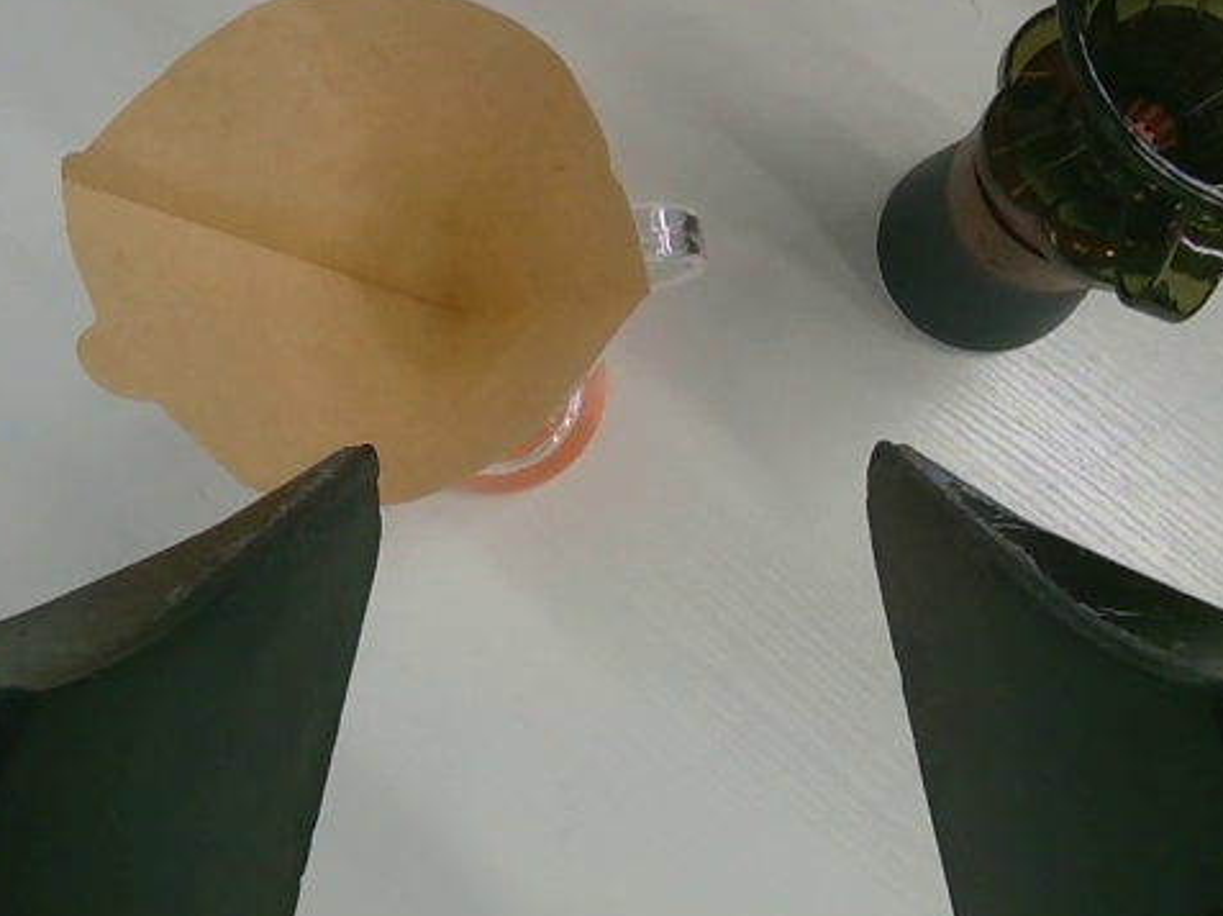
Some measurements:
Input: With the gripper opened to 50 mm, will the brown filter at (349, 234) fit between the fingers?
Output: No.
